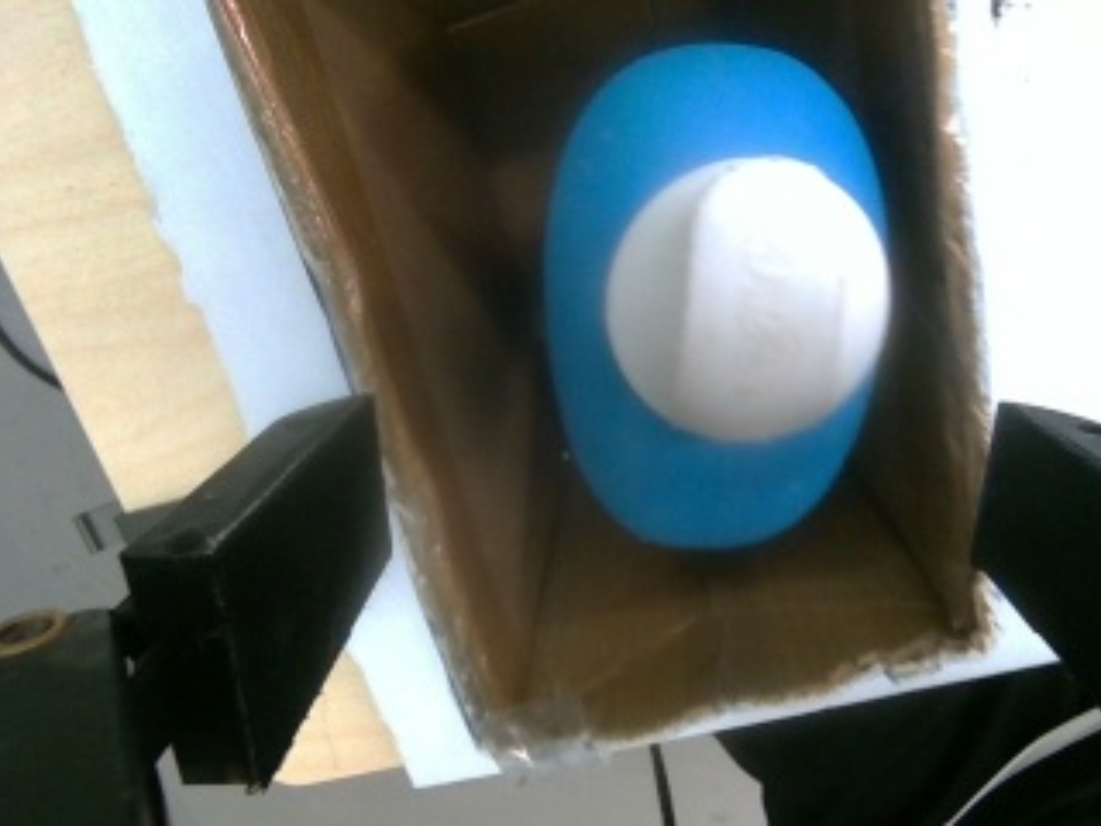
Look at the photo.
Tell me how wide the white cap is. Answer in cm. about 3.2 centimeters
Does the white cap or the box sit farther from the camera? the box
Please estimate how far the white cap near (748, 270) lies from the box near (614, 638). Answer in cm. about 11.0 centimeters
